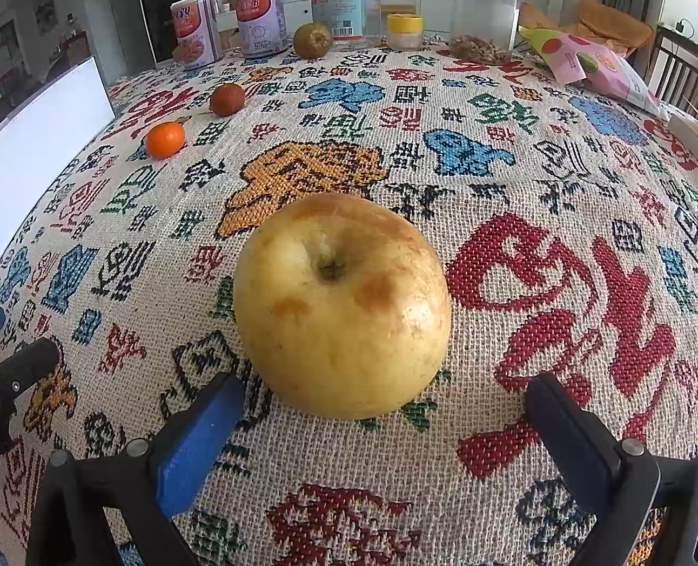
closest to cam between the yellow apple seen at (342, 306) and the point at (267, 69)?
The yellow apple seen at (342, 306).
Need to know the nearer one: the point at (382, 109) or the point at (430, 373).
The point at (430, 373).
Find the distance between the point at (442, 166) and the camera. A rough figure will do.
0.18 meters.
